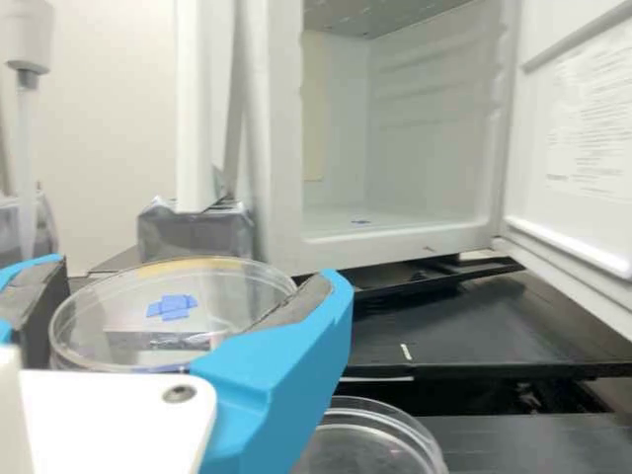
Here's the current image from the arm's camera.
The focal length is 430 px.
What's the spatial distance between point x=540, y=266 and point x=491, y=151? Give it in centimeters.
17.5 cm
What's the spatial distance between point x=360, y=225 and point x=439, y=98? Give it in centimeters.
23.6 cm
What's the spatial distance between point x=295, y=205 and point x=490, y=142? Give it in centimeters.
28.4 cm
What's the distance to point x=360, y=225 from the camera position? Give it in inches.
20.4 in
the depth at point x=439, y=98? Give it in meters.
0.610 m
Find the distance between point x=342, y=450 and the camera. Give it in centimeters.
22.8 cm
